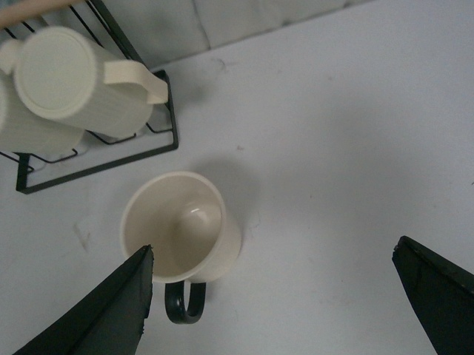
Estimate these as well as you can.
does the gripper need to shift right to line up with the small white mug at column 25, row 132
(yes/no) no
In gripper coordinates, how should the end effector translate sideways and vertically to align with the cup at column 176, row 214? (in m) The in-plane displacement from the gripper axis to the cup at column 176, row 214 amounts to 0.077 meters to the left and 0.129 meters down.
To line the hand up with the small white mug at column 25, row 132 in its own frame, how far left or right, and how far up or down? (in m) It's 0.197 meters to the left and 0.023 meters down.
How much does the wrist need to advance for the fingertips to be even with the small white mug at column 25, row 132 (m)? Still 0.171 meters.
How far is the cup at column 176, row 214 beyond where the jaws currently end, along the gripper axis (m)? The cup at column 176, row 214 is 0.193 meters ahead.
